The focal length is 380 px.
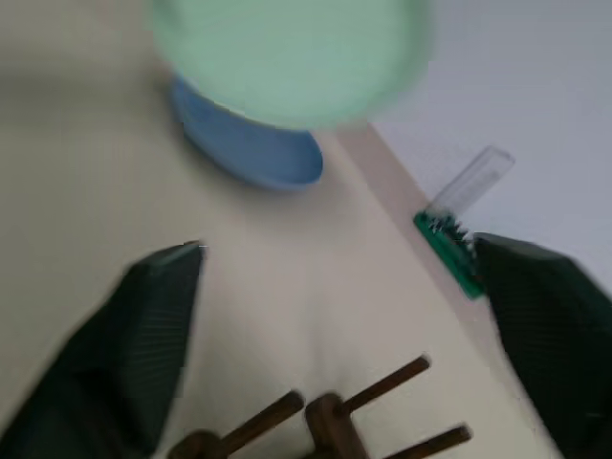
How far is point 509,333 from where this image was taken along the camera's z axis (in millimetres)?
83

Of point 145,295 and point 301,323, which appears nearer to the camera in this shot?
point 145,295

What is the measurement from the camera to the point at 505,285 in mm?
85

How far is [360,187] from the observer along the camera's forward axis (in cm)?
55.1

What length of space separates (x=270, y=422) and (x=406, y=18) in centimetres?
26.1

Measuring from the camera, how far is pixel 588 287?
66mm

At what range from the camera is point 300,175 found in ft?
1.389

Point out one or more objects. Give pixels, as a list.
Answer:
- blue plate (251, 147)

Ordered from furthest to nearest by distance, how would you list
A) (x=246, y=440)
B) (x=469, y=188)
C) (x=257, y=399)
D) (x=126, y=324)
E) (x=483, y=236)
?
(x=469, y=188), (x=257, y=399), (x=246, y=440), (x=483, y=236), (x=126, y=324)

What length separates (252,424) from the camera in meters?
0.152

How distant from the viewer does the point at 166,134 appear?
0.336m

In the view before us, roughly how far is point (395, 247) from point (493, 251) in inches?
16.28

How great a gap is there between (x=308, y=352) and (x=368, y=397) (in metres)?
0.065

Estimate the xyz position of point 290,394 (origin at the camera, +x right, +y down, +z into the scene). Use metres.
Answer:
(-0.005, 0.061, 0.139)

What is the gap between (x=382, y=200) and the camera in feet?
1.877

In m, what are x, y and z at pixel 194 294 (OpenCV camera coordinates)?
(-0.027, 0.016, 0.094)

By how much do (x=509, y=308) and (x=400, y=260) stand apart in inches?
15.86

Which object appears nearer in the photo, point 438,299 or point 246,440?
point 246,440
